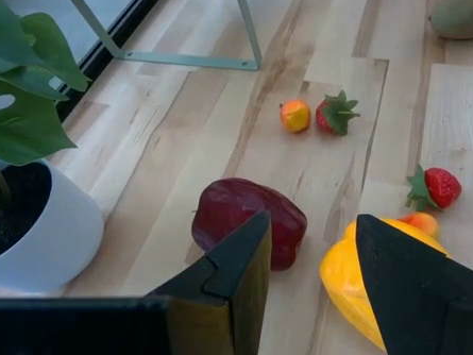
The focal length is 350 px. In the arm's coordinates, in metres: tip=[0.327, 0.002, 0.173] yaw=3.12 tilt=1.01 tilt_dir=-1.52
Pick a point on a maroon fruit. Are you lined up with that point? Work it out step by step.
Maroon fruit: pixel (227, 209)
Going straight down, the gripper lands at: (325, 337)
Offset right in the picture ≈ -0.062 m
Offset up in the picture ≈ 0.070 m
Picture right, in the arm's axes = (cos(yaw), sin(yaw)) = (cos(3.12), sin(3.12)) = (-1.000, 0.022)
Picture up, in the arm's axes = (-sin(yaw), cos(yaw)) = (-0.022, -1.000)
Move = offset right × picture right + offset up × picture up = -0.062 × (-1.000, 0.022) + 0.070 × (-0.022, -1.000) = (0.060, -0.071) m
New position = tip + move = (0.327, 0.002) + (0.060, -0.071) = (0.387, -0.069) m
Length of the move = √(0.060² + (-0.071)²) = 0.093 m
Lined up (within 0.02 m)? 0.093 ≥ 0.02, so no
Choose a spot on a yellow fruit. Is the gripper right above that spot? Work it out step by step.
Yellow fruit: pixel (347, 274)
Going straight down, the gripper lands at: (325, 337)
Offset right in the picture ≈ 0.016 m
Offset up in the picture ≈ 0.021 m
Picture right, in the arm's axes = (cos(yaw), sin(yaw)) = (cos(3.12), sin(3.12)) = (-1.000, 0.022)
Picture up, in the arm's axes = (-sin(yaw), cos(yaw)) = (-0.022, -1.000)
Move = offset right × picture right + offset up × picture up = 0.016 × (-1.000, 0.022) + 0.021 × (-0.022, -1.000) = (-0.016, -0.021) m
New position = tip + move = (0.327, 0.002) + (-0.016, -0.021) = (0.311, -0.019) m
Length of the move = √((-0.016)² + (-0.021)²) = 0.026 m
Lined up (within 0.02 m)? 0.026 ≥ 0.02, so no
